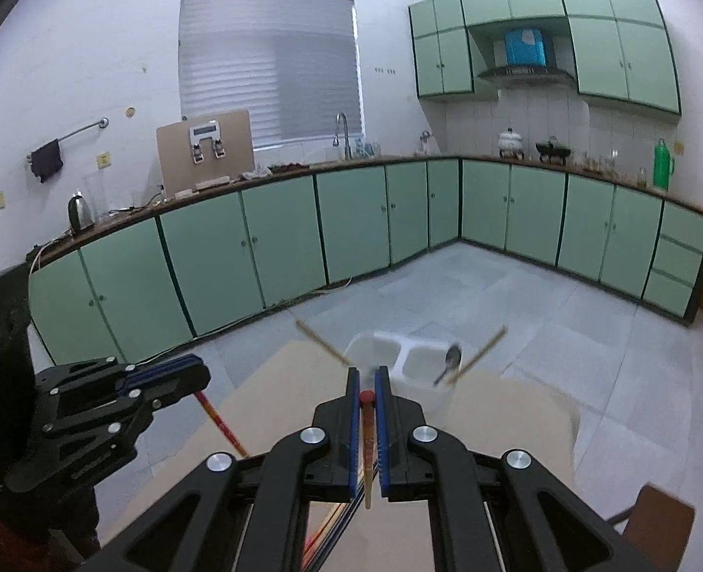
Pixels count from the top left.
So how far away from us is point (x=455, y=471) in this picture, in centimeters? Approx. 6 cm.
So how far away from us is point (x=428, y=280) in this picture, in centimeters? Approx. 197 cm.
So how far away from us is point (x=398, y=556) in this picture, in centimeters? Approx. 24 cm.
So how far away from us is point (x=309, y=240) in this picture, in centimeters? Approx. 174 cm.
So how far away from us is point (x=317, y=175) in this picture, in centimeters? Approx. 162 cm.
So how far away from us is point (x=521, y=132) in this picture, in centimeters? Approx. 217 cm.
